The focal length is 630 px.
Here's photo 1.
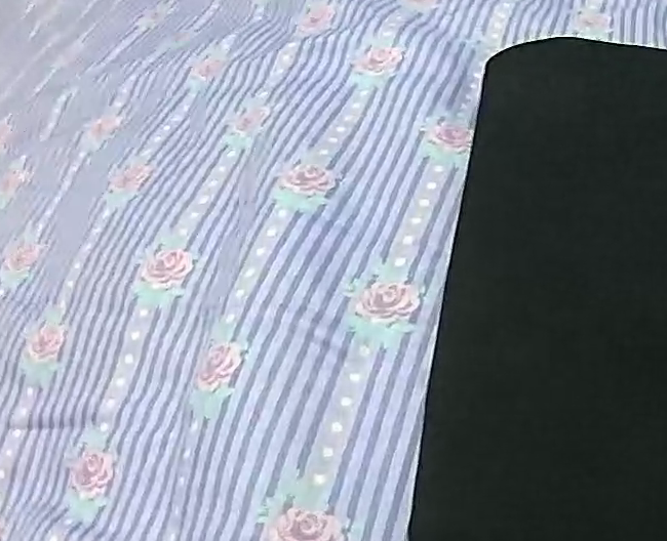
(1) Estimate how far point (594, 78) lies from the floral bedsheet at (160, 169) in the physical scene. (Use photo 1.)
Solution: about 23.6 centimetres
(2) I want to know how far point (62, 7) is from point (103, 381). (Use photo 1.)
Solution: about 56.7 centimetres
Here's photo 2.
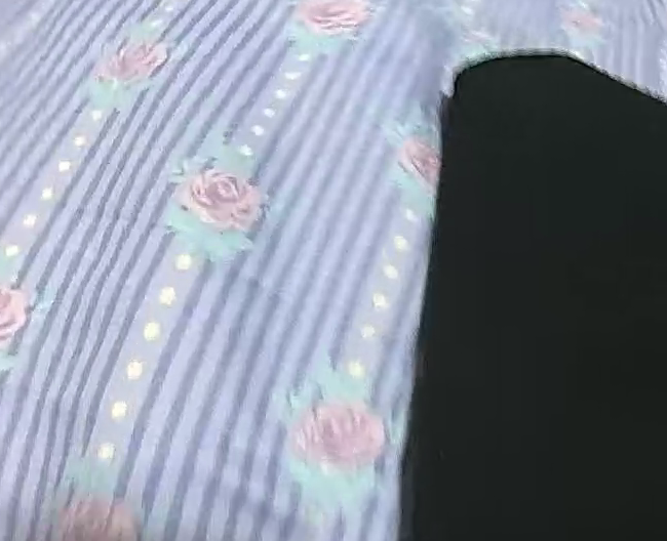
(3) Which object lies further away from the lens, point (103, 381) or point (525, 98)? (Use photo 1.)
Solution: point (525, 98)
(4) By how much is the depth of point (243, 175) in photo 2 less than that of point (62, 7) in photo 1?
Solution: 43.4 centimetres
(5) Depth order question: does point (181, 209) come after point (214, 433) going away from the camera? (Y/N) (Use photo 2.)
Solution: Y
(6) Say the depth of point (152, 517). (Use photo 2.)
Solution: about 14.9 centimetres
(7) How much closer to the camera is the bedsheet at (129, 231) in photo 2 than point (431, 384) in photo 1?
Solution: 3.1 centimetres
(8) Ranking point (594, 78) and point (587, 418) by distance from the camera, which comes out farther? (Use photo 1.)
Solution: point (594, 78)
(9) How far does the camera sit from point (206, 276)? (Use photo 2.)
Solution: about 18.7 centimetres
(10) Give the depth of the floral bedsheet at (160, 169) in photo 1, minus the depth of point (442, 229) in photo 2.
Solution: 13.8 centimetres
